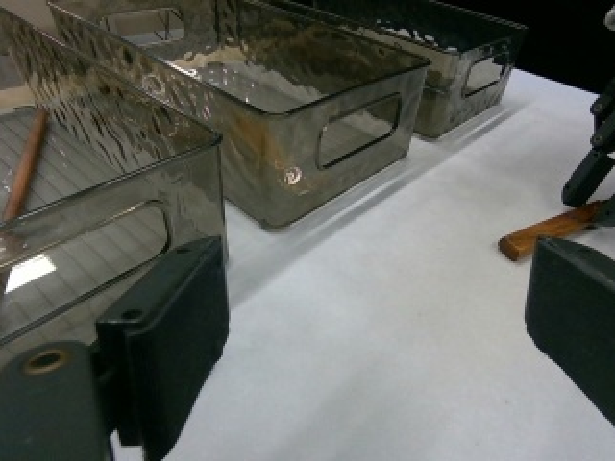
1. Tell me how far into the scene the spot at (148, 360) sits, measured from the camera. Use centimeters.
6.5 centimeters
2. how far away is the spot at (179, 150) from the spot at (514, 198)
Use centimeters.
23.4 centimeters
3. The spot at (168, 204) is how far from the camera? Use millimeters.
181 millimeters
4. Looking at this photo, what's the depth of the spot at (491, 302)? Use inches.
8.6 inches
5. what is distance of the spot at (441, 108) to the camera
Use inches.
13.4 inches
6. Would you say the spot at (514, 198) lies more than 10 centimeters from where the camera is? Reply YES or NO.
YES
